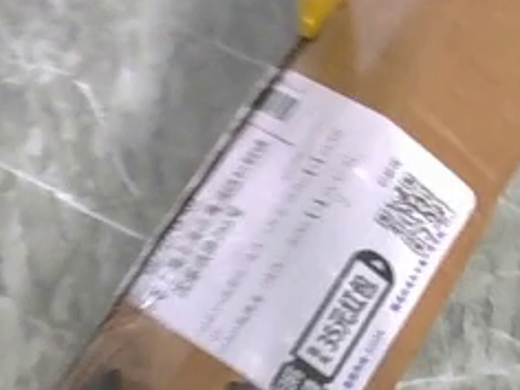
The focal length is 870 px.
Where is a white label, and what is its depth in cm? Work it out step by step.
Pixel: (300, 258)
Edge pixels: (230, 364), (390, 121)
Size in the image = sqrt((390 - 230)**2 + (364 - 121)**2) = 291 px
Physical size ~ 7.6 cm
Distance from the camera = focal length * physical size / size in the image = 870 * 7.6 / 291 = 22.7 cm
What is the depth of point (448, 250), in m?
0.224
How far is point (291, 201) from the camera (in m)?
0.217
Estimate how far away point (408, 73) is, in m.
0.227
